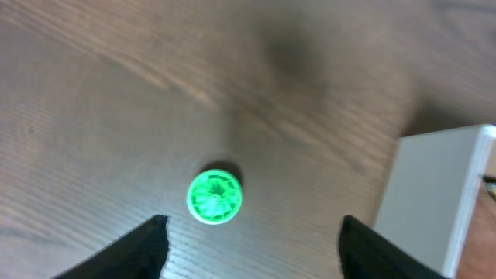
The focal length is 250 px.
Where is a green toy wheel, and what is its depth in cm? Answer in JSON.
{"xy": [214, 198], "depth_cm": 23.9}
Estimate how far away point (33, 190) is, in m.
0.240
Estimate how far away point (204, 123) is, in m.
0.270
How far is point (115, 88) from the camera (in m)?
0.261
